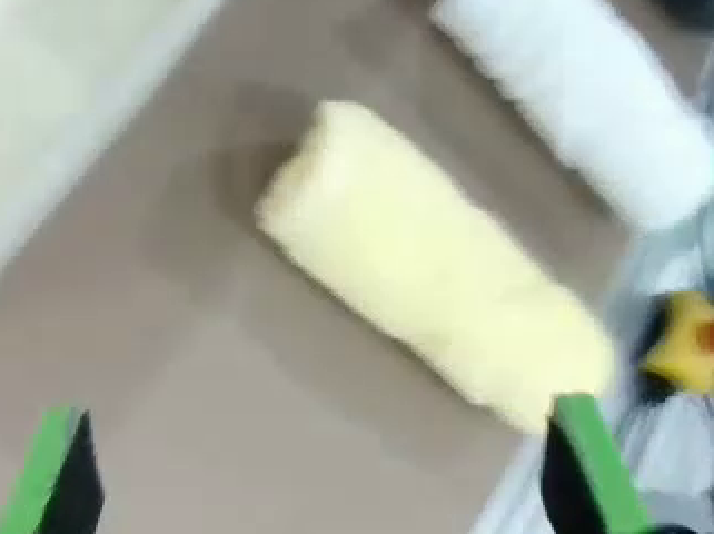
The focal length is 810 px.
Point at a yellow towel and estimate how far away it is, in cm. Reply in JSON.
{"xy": [361, 208], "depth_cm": 37.1}
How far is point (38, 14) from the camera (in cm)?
37.7
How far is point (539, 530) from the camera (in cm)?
65.8
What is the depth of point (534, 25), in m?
0.440
